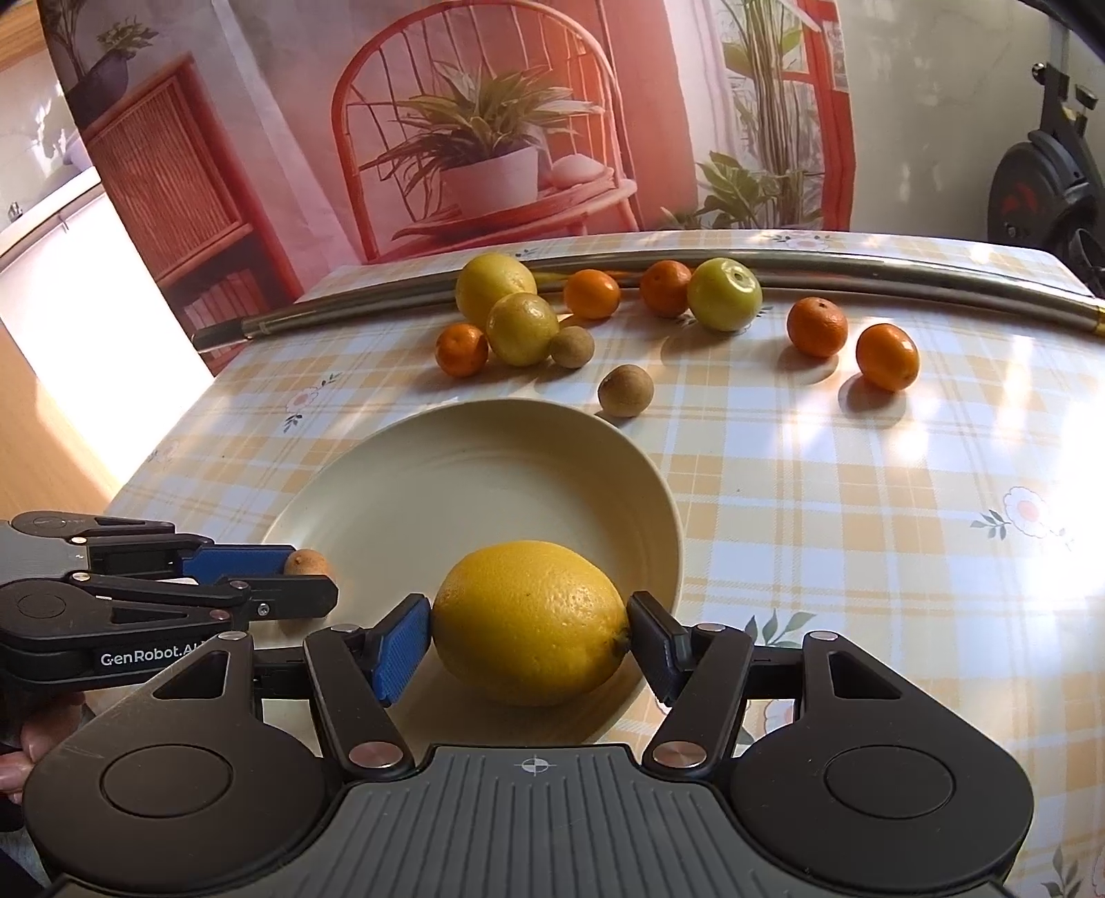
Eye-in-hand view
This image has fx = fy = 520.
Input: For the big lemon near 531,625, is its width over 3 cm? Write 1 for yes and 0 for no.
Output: 1
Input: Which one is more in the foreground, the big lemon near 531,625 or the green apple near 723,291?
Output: The big lemon.
